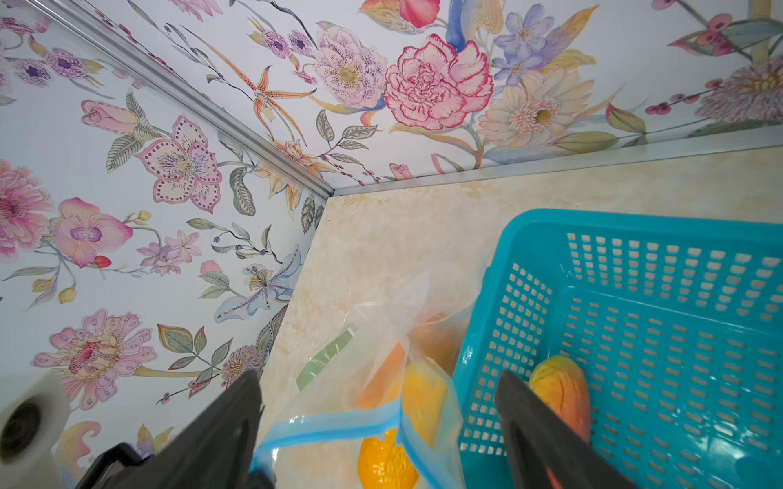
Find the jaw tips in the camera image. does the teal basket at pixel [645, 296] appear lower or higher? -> Higher
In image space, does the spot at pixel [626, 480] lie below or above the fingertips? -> Below
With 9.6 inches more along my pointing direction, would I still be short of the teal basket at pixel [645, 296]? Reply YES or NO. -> NO
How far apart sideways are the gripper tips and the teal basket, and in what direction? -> Right by 9.5 inches
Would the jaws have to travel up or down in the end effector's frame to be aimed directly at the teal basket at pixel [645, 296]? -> Down
